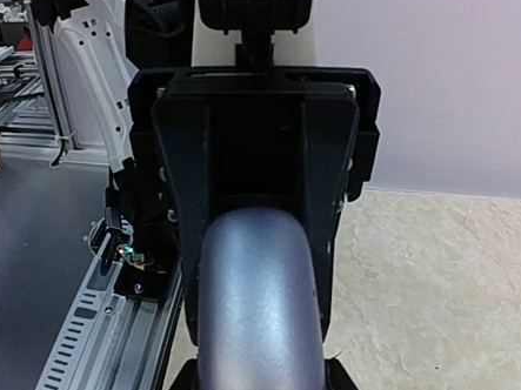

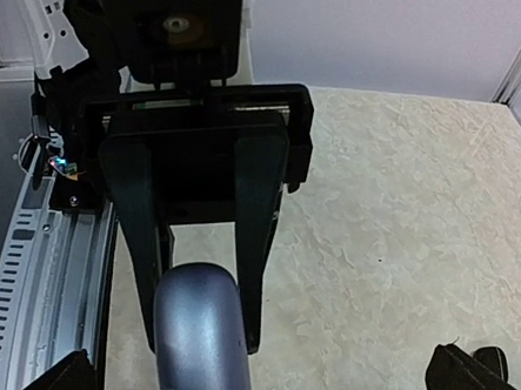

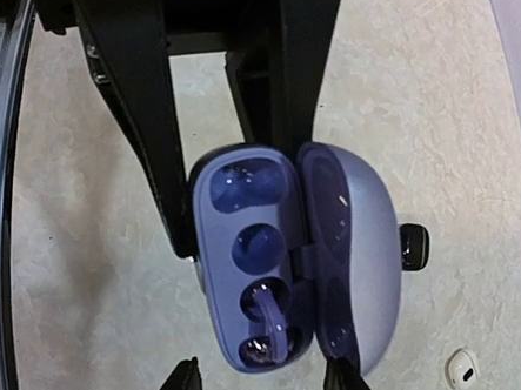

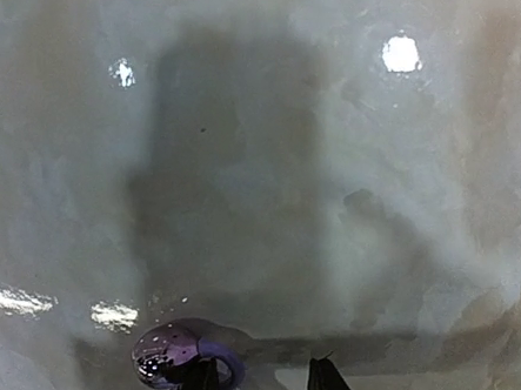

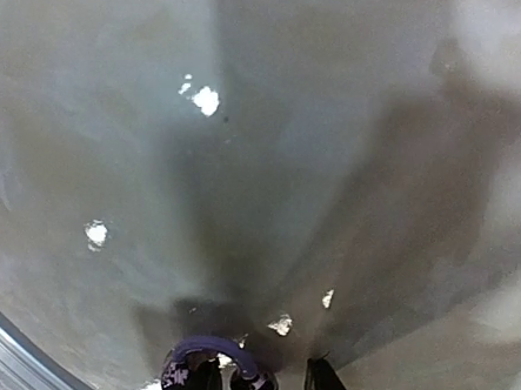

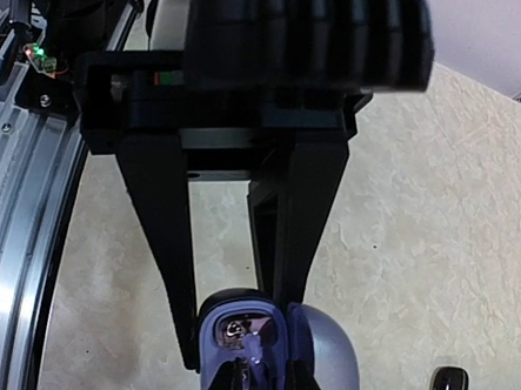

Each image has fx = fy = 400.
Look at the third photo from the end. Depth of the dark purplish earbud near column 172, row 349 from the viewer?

about 0.094 m

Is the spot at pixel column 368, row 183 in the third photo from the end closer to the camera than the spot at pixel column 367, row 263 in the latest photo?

yes

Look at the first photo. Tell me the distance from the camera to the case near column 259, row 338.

about 0.073 m

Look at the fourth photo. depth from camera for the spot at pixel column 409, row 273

about 0.090 m

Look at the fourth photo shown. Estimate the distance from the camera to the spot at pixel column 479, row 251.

about 0.086 m

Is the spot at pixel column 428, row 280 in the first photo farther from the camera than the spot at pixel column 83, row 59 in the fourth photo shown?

yes

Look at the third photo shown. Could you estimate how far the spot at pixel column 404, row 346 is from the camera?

about 0.424 m

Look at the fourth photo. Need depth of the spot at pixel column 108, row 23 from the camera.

about 0.085 m

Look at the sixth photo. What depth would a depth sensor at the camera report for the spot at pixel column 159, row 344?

about 0.316 m

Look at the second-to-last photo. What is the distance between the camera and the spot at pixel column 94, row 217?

about 0.090 m

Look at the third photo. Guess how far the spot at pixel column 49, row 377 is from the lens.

about 0.292 m

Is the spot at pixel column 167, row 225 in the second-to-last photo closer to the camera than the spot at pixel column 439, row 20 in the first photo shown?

yes

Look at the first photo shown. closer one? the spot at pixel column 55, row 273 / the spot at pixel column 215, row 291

the spot at pixel column 215, row 291

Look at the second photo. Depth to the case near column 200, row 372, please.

about 0.103 m

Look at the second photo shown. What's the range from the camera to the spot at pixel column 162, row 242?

about 0.150 m

